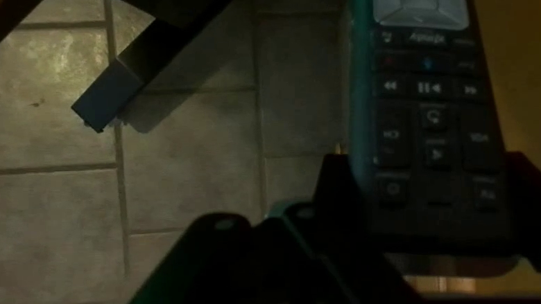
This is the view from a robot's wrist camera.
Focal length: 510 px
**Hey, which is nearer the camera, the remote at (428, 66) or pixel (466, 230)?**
Pixel (466, 230) sits closer.

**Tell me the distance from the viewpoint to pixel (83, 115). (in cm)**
Roughly 96.0 centimeters from the viewpoint.

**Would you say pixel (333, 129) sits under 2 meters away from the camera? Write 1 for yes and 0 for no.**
1

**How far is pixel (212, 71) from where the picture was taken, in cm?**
110.0 centimeters or so.

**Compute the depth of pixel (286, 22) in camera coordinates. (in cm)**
Estimated at 106.9 centimeters.

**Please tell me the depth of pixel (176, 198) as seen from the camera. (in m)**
About 1.169 meters from the camera.

